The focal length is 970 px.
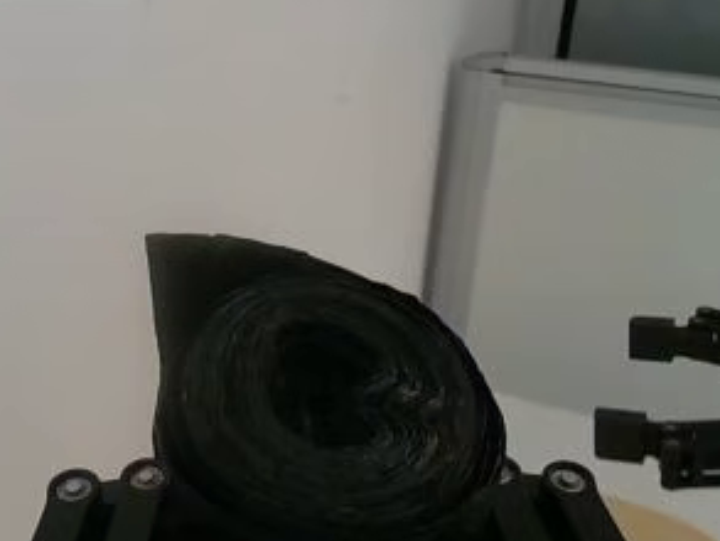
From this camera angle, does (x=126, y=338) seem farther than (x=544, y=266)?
No

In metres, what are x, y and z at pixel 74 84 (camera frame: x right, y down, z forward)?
(-0.092, -0.060, 0.308)

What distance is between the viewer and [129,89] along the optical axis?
0.34 m

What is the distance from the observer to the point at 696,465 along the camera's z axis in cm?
34.3

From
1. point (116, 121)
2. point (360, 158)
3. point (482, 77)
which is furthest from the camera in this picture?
point (482, 77)

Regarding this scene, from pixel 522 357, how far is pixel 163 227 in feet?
1.72

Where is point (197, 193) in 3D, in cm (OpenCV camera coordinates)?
(-6.9, -3.3, 40.9)

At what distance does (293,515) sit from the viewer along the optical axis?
4.87 inches

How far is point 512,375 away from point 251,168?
0.47m

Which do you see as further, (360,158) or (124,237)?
(360,158)

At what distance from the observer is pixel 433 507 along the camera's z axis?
0.13 m

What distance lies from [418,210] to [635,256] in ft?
0.59

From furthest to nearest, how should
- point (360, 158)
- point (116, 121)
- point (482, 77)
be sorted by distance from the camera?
point (482, 77) → point (360, 158) → point (116, 121)

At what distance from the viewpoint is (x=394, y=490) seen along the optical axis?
12.9 cm

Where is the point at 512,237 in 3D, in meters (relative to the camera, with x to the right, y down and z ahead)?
(0.126, -0.027, 0.825)

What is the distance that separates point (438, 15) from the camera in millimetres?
694

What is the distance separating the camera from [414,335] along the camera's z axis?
0.481 feet

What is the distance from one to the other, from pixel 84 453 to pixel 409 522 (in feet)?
0.90

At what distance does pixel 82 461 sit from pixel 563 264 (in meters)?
0.53

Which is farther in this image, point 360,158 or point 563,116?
point 563,116

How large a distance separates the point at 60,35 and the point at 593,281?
1.961 ft

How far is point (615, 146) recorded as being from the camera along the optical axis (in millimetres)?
778

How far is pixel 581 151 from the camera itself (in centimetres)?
78.7
